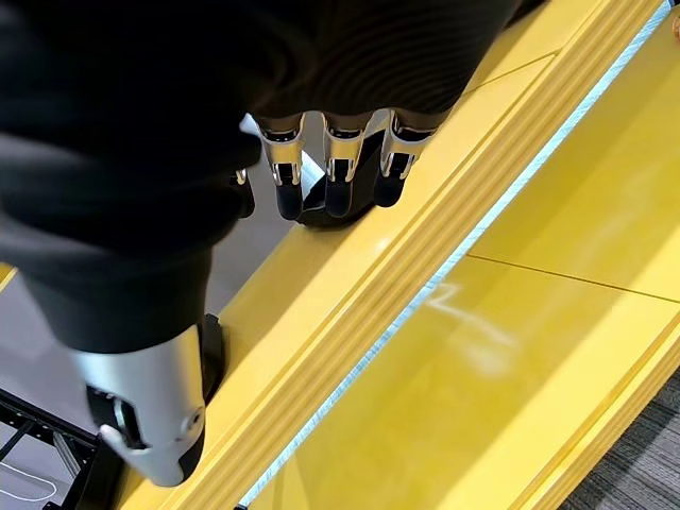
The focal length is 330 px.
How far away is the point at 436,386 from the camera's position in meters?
0.572

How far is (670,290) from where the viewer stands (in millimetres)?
352

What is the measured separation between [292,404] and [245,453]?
0.052 meters

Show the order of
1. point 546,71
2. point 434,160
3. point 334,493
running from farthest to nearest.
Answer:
point 334,493, point 434,160, point 546,71

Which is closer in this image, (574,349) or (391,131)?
(391,131)

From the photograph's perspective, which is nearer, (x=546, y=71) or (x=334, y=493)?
(x=546, y=71)

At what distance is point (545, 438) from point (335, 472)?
0.428m

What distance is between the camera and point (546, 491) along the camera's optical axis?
0.344 metres

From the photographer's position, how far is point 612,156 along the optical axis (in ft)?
1.709

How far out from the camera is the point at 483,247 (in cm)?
64.5

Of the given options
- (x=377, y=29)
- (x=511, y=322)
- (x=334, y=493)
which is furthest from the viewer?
(x=334, y=493)

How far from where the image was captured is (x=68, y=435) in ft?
2.257

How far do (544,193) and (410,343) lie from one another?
370 millimetres

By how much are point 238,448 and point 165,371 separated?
22.2cm

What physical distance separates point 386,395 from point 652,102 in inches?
26.35

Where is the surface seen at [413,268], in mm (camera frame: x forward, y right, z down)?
(239, 65, -2)

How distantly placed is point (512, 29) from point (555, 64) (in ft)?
0.482

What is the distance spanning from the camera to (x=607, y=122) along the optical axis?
0.572 meters

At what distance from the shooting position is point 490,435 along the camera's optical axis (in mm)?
437

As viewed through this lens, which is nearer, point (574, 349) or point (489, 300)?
point (574, 349)

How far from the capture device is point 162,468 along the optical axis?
0.076 m

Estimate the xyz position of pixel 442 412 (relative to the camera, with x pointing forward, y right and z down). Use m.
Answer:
(0.530, 0.188, 0.223)

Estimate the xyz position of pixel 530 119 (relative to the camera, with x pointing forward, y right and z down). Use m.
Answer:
(0.224, 0.139, -0.102)
